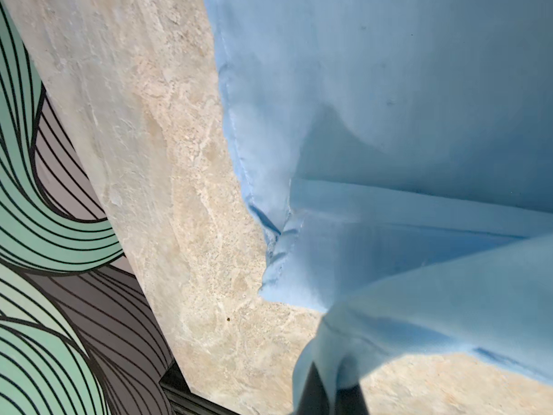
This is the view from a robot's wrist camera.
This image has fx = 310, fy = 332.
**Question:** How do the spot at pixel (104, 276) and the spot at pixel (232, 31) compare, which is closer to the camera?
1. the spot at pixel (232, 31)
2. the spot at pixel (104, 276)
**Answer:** 1.

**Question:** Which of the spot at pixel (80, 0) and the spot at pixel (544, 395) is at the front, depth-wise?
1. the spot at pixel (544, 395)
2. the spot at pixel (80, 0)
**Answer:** 1.

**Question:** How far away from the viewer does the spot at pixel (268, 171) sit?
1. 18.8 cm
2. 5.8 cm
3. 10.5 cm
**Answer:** 1.

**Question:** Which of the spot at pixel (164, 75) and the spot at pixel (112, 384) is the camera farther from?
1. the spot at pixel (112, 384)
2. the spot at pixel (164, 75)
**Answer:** 1.

